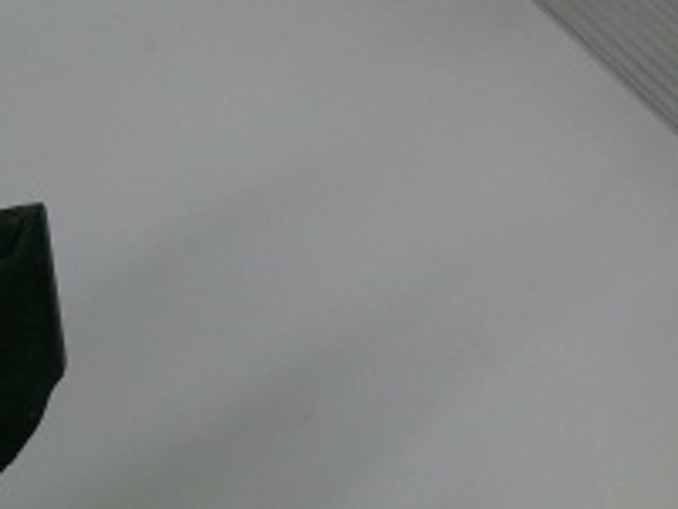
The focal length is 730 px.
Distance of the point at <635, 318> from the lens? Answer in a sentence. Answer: Measured from the camera, the point at <635, 318> is 28.6 cm away.
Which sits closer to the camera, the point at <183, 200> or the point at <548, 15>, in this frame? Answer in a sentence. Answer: The point at <183, 200> and the point at <548, 15> differ in depth, and the closer of them is the point at <183, 200>.
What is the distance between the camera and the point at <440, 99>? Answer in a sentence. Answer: In this image, the depth of the point at <440, 99> is roughly 31.9 cm.
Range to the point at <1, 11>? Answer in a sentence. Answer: Looking through the camera, the point at <1, 11> is about 28.5 cm away.
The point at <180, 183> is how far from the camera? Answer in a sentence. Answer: The point at <180, 183> sits 26.6 cm from the camera.
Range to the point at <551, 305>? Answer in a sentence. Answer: Seen from the camera, the point at <551, 305> lies at a depth of 28.0 cm.
